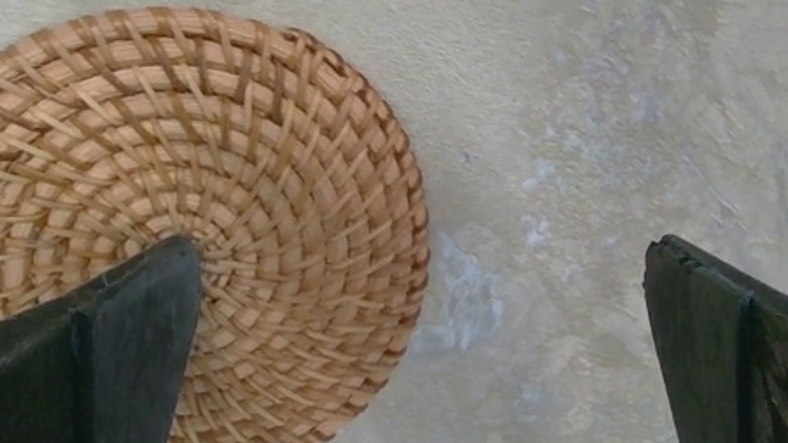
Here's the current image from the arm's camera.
Operator: Question for the scene: gripper goes 4 cm ahead in its facing direction — is the wicker coaster located at (154, 125) still beyond it?
Robot: No
Operator: Lateral offset direction of the wicker coaster located at (154, 125) relative to the TCP: left or right?
Robot: Left, as far as I can tell.
